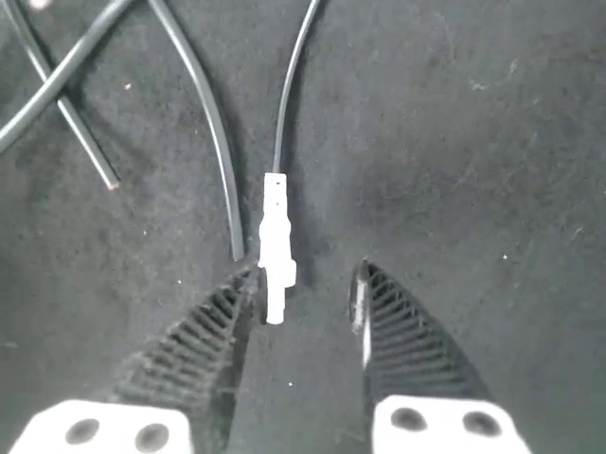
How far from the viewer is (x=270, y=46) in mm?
146

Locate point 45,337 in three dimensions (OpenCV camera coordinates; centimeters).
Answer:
(-10.3, 4.8, 17.7)

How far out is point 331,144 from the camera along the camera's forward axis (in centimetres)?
15.4

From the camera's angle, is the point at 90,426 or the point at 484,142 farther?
the point at 484,142

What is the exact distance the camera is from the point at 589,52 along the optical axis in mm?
144

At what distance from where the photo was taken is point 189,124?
0.154 m

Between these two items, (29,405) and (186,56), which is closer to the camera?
(186,56)

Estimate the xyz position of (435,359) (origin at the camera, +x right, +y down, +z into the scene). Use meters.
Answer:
(0.029, 0.029, 0.090)

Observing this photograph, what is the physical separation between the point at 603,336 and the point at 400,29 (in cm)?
14.1

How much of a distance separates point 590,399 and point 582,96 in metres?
0.122

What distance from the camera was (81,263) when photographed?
16.9cm

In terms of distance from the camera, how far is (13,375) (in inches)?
7.18

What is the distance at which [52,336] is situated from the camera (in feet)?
0.581

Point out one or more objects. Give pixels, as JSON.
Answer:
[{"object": "thick black cable", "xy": [214, 123]}, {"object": "thin black wire", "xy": [289, 83]}, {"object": "small white connector", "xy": [274, 255]}]

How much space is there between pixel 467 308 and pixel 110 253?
14.0cm

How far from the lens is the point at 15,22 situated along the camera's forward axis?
0.146 metres

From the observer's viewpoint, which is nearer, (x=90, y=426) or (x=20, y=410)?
(x=90, y=426)

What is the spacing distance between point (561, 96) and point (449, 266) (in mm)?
70
